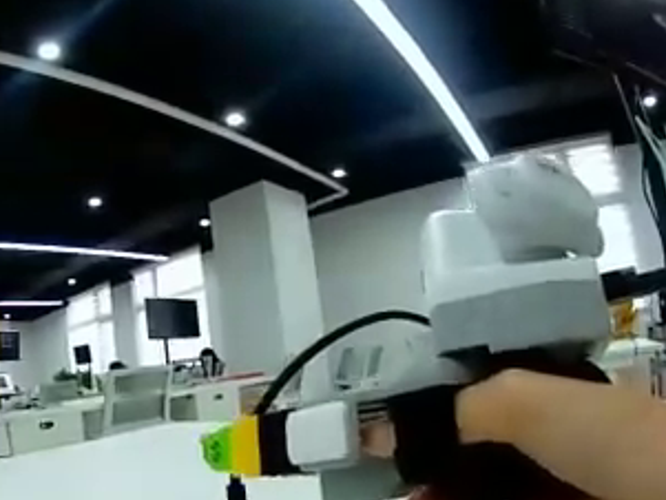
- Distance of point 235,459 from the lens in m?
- 0.17 m
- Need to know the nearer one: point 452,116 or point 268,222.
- Point 452,116
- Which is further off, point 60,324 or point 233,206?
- Point 60,324
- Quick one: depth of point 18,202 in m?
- 3.80 m
